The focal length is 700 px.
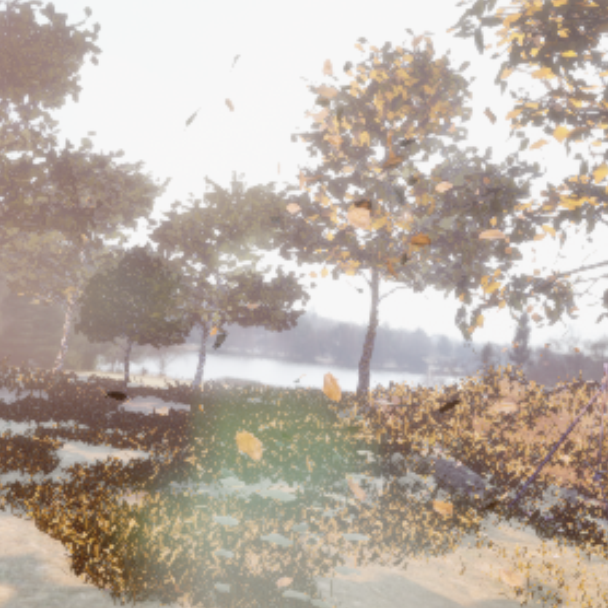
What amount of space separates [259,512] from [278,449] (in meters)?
9.92

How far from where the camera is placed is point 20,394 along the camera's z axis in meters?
37.2

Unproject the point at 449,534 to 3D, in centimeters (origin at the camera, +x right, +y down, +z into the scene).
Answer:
(357, 583, 1811)

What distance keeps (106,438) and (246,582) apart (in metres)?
14.2

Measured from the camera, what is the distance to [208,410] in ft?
128

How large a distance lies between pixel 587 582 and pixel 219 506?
893 cm

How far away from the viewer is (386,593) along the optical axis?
1392cm

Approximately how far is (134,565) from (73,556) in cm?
118

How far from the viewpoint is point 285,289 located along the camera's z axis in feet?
208

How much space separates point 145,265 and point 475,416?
2269 cm

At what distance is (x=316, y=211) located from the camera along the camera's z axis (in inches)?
2403

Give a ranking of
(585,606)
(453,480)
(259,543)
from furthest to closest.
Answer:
1. (453,480)
2. (585,606)
3. (259,543)

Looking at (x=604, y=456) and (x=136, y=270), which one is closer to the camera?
(x=604, y=456)

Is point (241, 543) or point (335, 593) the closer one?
point (335, 593)

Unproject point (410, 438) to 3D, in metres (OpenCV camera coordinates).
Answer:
(4.94, 6.52, 34.49)

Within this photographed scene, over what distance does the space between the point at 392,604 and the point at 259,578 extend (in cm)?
275

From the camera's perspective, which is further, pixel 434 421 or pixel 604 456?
pixel 434 421

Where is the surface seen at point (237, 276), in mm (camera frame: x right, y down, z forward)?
(-6678, -2587, 66342)

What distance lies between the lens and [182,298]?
6046cm

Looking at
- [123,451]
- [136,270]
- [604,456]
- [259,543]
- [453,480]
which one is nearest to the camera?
[259,543]

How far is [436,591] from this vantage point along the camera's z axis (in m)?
14.7

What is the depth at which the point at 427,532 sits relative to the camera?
59.5 feet

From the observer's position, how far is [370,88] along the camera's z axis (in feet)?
199
